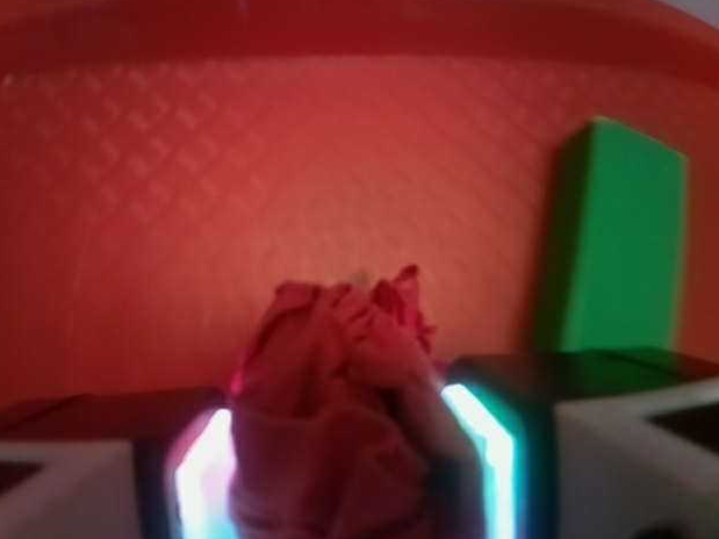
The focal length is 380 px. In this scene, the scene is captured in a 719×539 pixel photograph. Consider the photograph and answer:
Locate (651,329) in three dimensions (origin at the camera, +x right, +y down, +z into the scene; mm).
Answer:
(65, 13, 83)

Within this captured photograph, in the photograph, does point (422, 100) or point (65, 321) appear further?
point (422, 100)

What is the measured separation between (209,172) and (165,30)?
0.035 m

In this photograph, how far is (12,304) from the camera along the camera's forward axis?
0.076 meters

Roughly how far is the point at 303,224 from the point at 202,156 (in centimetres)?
2.8

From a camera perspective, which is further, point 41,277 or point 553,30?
point 553,30

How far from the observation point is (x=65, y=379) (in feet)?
0.249

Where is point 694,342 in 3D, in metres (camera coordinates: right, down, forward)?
(0.095, 0.020, 0.103)

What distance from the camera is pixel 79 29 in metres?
0.079

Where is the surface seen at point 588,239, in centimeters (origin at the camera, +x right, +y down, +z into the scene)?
(5.0, -0.7, 8.4)

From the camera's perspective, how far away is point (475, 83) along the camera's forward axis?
0.333 feet

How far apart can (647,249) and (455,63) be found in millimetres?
66

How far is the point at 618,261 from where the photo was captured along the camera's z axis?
8.4 centimetres

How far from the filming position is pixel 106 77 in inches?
3.39

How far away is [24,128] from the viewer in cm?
8.1

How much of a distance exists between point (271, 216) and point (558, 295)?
0.220 feet

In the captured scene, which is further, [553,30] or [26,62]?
[553,30]

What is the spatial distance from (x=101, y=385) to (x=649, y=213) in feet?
0.424

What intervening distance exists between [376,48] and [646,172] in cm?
7.2

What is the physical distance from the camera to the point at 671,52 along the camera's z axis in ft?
0.363

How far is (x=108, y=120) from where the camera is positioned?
8.5cm
